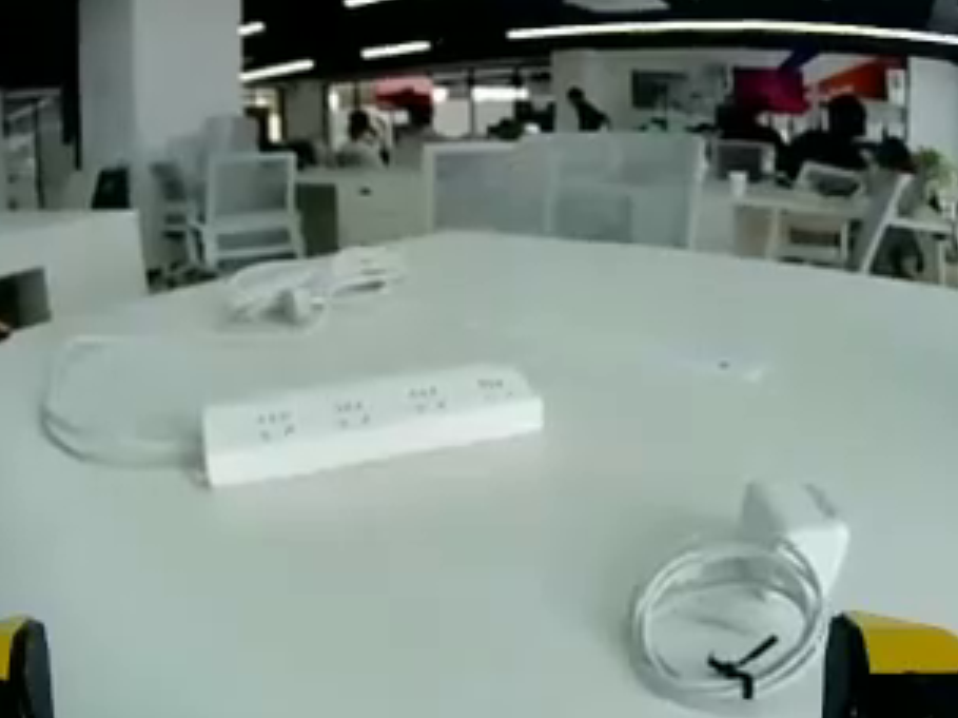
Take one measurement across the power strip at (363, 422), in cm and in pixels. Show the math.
True span ≈ 20.2 cm
Endpoints: (201, 449), (538, 393)
Span in the image = √((538 − 201)² + (449 − 393)²) = 342 px
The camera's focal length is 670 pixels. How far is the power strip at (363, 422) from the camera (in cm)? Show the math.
Depth = focal length × true span / span in the image = 670 × 20.2 / 342 = 39.6 cm
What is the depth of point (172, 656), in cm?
22.3
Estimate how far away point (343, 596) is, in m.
0.261
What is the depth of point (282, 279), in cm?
70.8
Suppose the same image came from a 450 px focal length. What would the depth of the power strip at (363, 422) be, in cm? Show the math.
Depth = focal length × true span / span in the image = 450 × 20.2 / 342 = 26.6 cm
